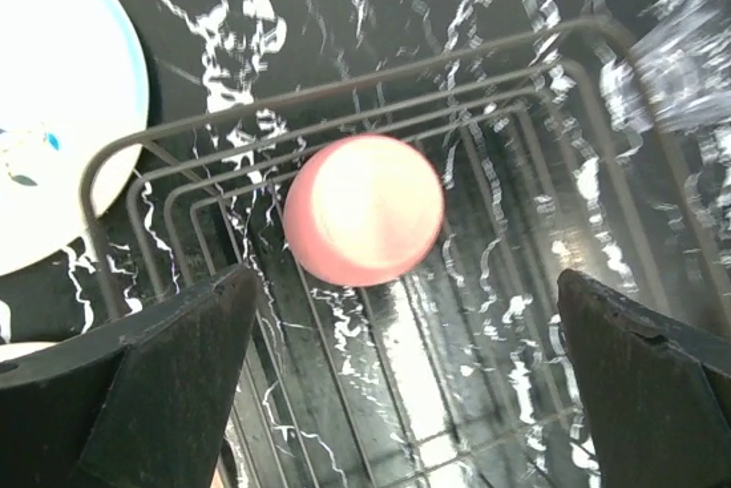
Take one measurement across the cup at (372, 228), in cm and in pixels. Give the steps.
True span: about 5.9 cm
Edges: (330, 144), (397, 277)
Apparent span = sqrt((397 - 330)^2 + (277 - 144)^2) = 149 px
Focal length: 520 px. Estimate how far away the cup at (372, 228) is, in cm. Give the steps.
Depth = focal length * true span / apparent span = 520 * 5.9 / 149 = 20.6 cm
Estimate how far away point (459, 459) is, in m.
0.329
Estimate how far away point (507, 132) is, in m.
0.353
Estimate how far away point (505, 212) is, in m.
0.348
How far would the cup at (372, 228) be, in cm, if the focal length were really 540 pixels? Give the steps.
Depth = focal length * true span / apparent span = 540 * 5.9 / 149 = 21.4 cm
